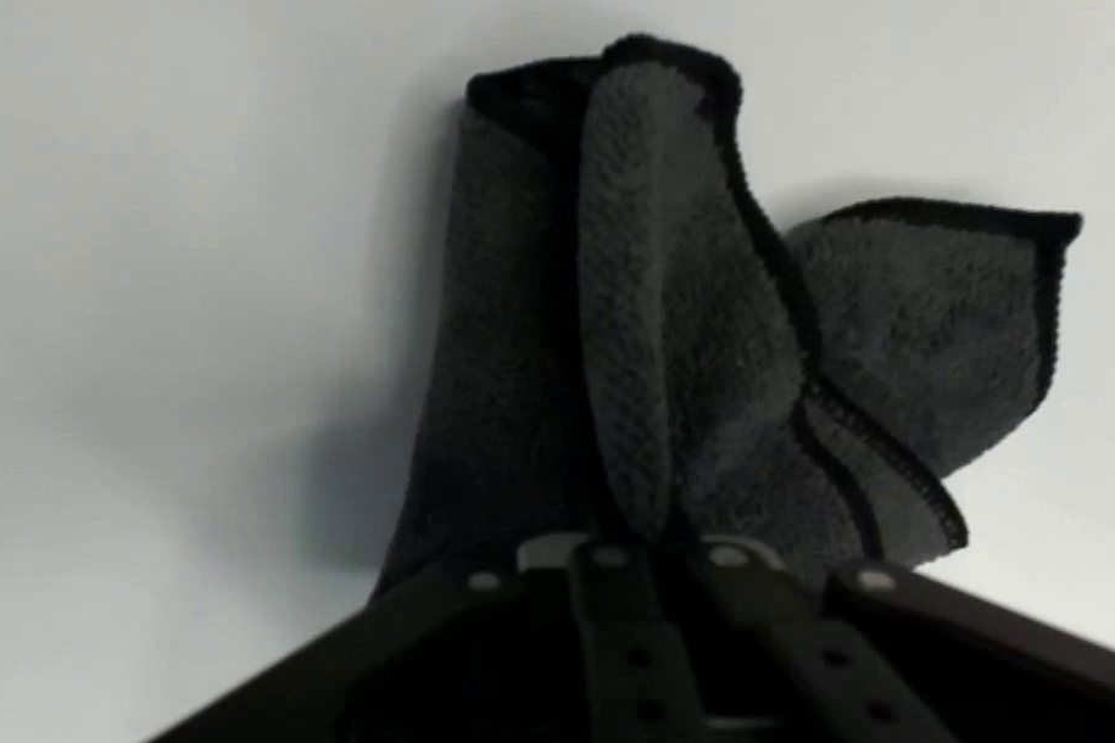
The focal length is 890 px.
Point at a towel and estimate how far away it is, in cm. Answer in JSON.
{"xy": [689, 390], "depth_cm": 16.7}
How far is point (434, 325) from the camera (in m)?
0.217
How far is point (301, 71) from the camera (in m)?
0.216
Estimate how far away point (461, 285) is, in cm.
17.9
